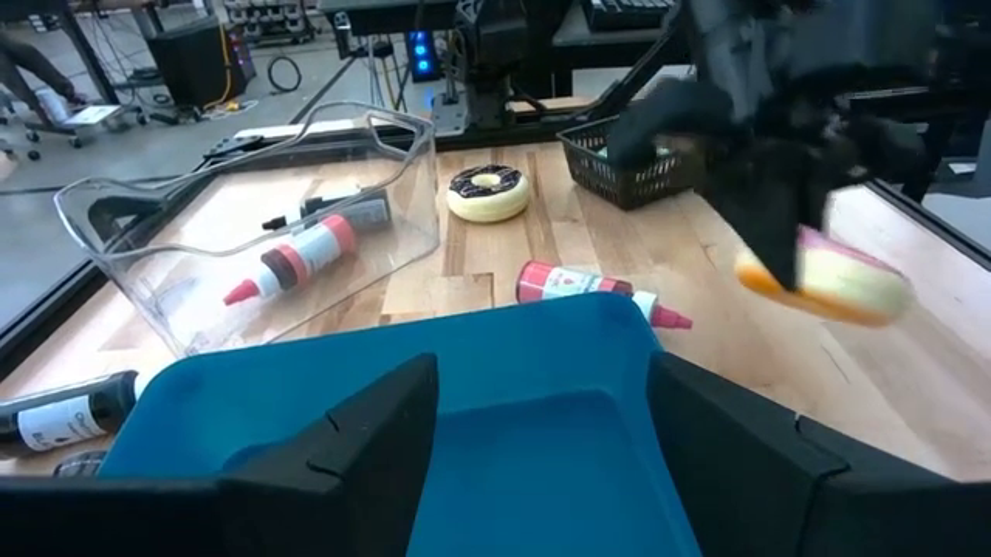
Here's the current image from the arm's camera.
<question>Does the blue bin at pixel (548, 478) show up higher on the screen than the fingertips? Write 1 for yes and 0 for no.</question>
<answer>0</answer>
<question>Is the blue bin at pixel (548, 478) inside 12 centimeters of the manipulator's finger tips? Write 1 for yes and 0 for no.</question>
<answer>0</answer>
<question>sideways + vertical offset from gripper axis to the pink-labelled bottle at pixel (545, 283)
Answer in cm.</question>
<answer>2.1 right, 6.5 down</answer>
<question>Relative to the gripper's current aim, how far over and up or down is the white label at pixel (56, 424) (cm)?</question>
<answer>27.2 left, 12.3 down</answer>
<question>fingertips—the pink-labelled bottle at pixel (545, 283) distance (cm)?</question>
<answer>24.2</answer>
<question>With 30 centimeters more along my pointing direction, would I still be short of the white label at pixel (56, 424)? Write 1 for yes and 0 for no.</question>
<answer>0</answer>
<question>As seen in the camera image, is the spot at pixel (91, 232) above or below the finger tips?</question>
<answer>above</answer>
